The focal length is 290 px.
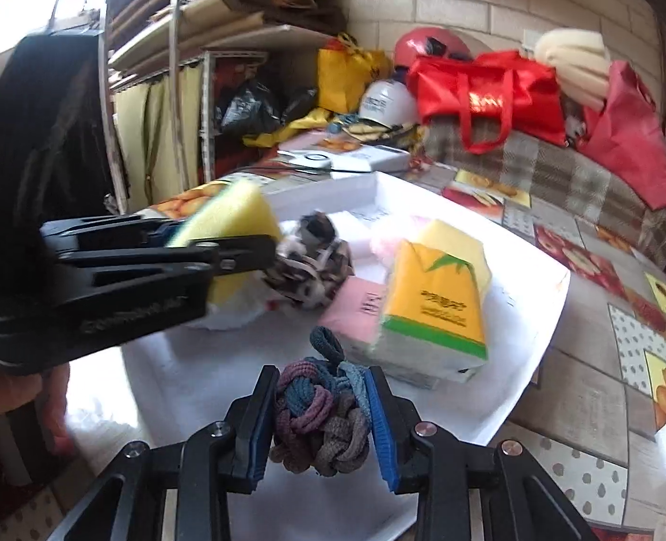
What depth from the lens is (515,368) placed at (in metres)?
0.16

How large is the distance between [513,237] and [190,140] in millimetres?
1100

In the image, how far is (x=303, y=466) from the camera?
89 millimetres

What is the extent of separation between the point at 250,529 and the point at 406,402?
87 mm

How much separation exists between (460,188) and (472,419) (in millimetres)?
418

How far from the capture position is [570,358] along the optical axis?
0.17 m

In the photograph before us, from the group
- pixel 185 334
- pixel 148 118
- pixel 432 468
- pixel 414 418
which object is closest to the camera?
pixel 432 468

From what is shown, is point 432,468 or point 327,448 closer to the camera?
point 432,468

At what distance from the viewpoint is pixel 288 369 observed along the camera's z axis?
0.348ft

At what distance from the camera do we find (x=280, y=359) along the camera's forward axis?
16.2 centimetres

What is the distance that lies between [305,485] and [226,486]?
0.06 m

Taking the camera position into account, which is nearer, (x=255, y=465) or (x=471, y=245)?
(x=255, y=465)

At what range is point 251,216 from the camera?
14.2 cm

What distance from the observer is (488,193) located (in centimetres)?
45.4

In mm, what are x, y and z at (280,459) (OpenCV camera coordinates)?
(-19, 68, 89)

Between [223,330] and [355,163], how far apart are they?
0.32 metres

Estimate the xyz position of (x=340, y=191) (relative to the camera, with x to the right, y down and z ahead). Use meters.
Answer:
(0.009, -0.086, 0.311)

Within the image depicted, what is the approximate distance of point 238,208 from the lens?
0.14 metres

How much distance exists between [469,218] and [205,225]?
0.22m

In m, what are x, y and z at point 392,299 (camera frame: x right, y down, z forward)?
(0.026, 0.012, 0.126)

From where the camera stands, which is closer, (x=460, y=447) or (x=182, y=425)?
(x=460, y=447)

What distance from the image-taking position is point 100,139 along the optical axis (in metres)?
0.64

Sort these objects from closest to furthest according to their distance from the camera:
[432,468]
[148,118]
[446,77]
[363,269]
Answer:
[432,468] < [363,269] < [446,77] < [148,118]
